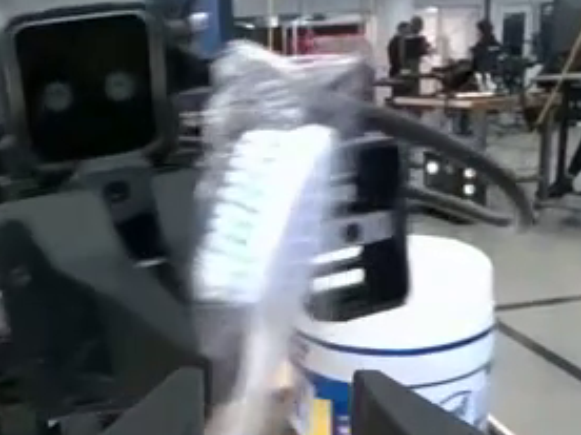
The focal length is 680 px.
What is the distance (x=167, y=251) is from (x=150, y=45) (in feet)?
0.237

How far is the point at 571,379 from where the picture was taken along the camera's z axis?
8.415 feet

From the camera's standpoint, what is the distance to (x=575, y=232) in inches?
178.40

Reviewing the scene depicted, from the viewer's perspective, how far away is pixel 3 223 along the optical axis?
0.173 m

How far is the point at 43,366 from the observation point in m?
0.178

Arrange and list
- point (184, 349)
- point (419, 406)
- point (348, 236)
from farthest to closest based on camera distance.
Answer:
point (348, 236)
point (184, 349)
point (419, 406)

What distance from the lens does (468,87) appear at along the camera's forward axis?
5581mm

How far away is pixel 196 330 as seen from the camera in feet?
0.472

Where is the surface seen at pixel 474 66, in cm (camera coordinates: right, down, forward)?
(139.5, -115.4, 560.3)

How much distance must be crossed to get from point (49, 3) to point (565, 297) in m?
3.510

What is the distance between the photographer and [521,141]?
18.426 feet

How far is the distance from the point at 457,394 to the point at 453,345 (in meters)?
0.026

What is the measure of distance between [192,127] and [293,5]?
5402 millimetres

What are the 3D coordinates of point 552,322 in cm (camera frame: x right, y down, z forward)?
(113.7, 46.9, 311.3)

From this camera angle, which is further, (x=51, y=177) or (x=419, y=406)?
(x=51, y=177)

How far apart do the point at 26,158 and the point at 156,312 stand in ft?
0.293

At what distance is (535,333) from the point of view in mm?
2984

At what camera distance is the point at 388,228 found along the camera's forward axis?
233 mm

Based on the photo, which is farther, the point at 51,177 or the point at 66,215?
the point at 51,177

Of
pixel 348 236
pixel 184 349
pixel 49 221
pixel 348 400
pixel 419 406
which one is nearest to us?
pixel 419 406

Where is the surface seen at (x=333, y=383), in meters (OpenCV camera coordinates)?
(0.021, 0.083, 0.340)

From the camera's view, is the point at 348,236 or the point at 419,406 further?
the point at 348,236

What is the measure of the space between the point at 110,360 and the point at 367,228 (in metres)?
0.102
